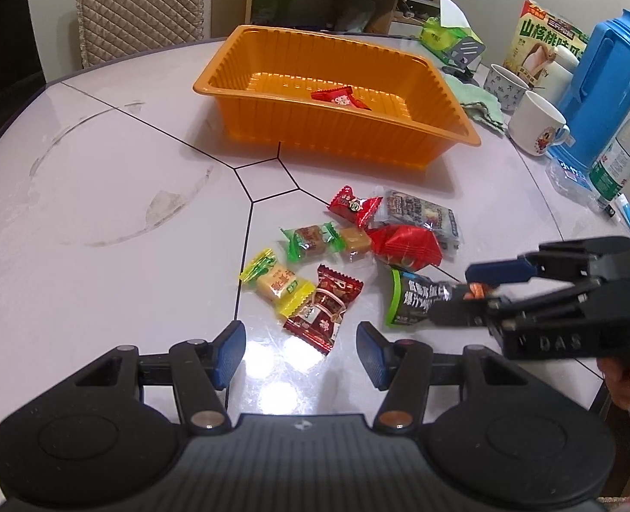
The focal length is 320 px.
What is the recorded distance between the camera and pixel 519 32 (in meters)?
0.462

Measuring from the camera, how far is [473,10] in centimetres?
91.9

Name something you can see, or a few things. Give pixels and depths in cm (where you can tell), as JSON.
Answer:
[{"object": "blue flask", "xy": [603, 80]}, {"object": "orange tray", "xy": [225, 85]}, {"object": "water bottle", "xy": [621, 153]}, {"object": "dark red packet", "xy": [319, 317], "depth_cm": 20.4}, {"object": "red candy", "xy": [339, 100]}, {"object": "red pouch", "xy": [406, 244], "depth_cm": 21.2}]

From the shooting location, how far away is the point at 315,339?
0.204m

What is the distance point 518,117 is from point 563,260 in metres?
0.362

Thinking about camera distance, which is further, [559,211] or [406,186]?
[559,211]

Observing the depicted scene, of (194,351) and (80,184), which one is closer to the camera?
(194,351)

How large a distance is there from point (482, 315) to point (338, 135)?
0.692ft

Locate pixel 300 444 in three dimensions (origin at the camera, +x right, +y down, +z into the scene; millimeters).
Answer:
(-2, 36, 54)

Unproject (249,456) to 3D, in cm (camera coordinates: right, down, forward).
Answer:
(-1.2, 3.7, 5.0)

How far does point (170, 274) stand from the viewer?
21.6cm

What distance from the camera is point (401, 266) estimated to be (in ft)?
0.722

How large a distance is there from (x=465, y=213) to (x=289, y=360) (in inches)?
9.22

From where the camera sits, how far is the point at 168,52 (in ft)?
1.348

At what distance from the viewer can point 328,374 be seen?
200mm

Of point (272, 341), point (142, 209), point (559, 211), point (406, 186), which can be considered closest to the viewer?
point (272, 341)

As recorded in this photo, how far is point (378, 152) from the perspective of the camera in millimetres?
314

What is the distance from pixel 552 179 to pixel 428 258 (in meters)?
0.368
